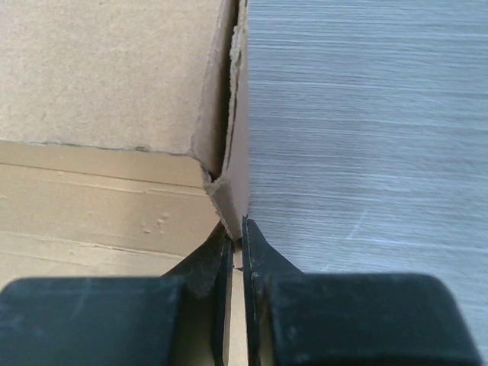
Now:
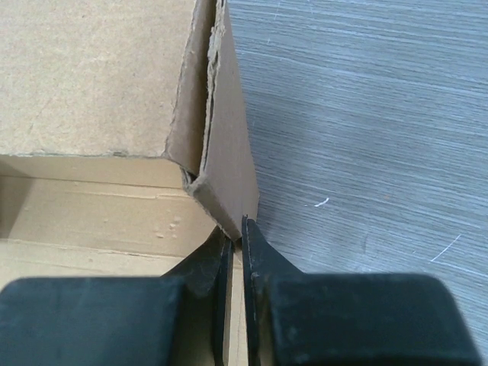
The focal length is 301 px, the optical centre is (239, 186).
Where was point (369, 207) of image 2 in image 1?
[286, 200]
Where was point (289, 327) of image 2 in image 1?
on the gripper
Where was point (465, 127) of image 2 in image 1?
[352, 115]
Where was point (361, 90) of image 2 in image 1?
[260, 95]
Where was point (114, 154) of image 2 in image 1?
moved
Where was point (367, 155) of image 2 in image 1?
[276, 154]
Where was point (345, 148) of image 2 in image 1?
[256, 150]
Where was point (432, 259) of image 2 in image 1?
[349, 236]
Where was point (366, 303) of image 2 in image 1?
on the gripper
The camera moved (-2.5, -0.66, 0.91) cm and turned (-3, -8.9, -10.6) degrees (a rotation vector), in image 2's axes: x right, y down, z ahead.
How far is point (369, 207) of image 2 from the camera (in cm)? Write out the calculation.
Match in image 1: (286, 200)
Lens distortion: small
With the camera's turn undone = (286, 200) rotated by (3, 8.9, 10.6) degrees = (333, 198)
Disparity in x = 333 - 369 = -36 px
Pixels from centre = 333 - 239 = 94 px
Depth = (focal length * move right - pixels from centre * move ahead) / disparity = (301 * (-2.5) - 94 * 0.91) / (-36) = (-752.5 - 85.54) / (-36) = -838.04 / (-36) = 23.3 cm
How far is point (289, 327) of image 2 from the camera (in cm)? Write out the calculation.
Match in image 1: it moves with the camera, so can't triangulate
Depth by eye ≈ 3.2 cm
